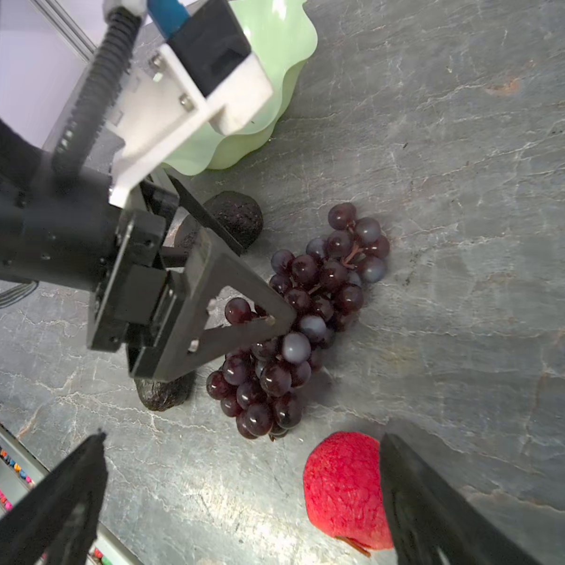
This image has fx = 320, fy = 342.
* **alignment offset from the gripper's centerline to the pale green fruit bowl located at column 278, row 28:** right by 4.5 cm, up by 15.3 cm
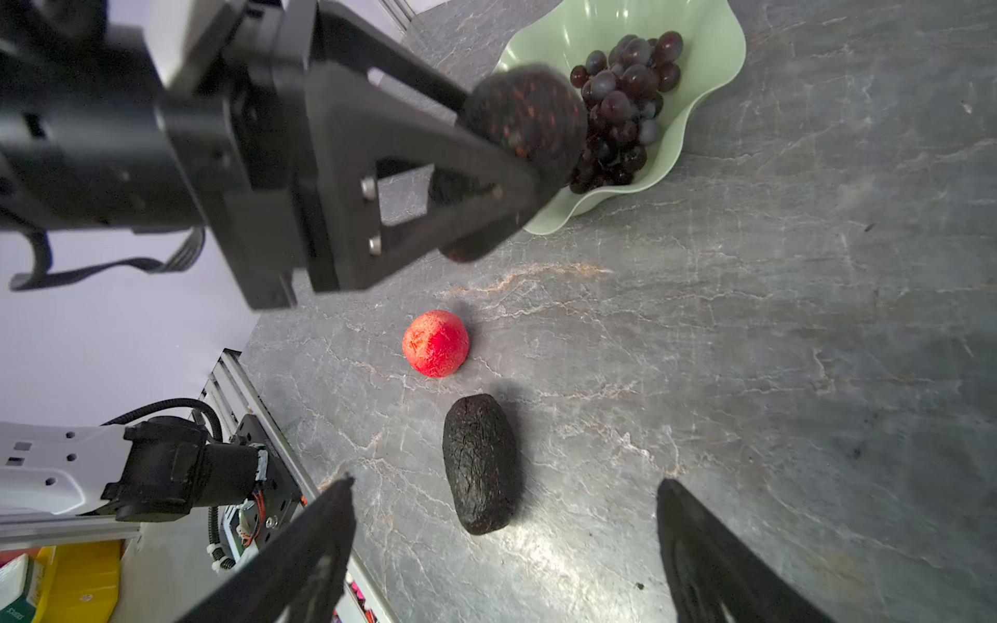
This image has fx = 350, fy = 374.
* **alignment offset from the gripper's centerline to the pale green fruit bowl located at column 583, row 27:** right by 7.7 cm, up by 15.3 cm
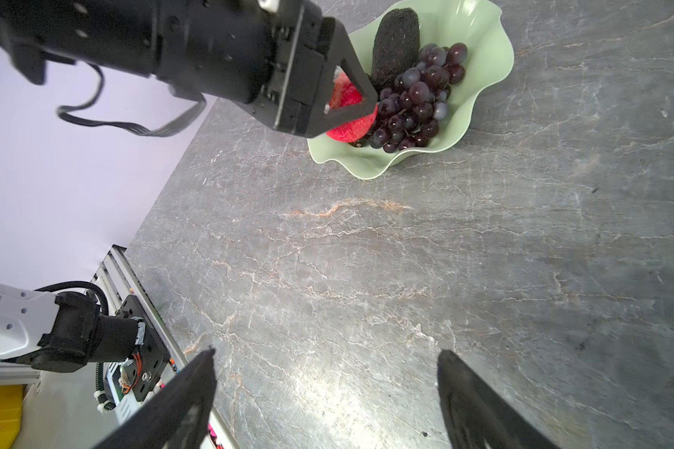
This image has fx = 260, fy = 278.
* **alignment offset from the gripper's centerline to the fruit bowl located at column 454, row 21:** right by 14.5 cm, up by 14.4 cm
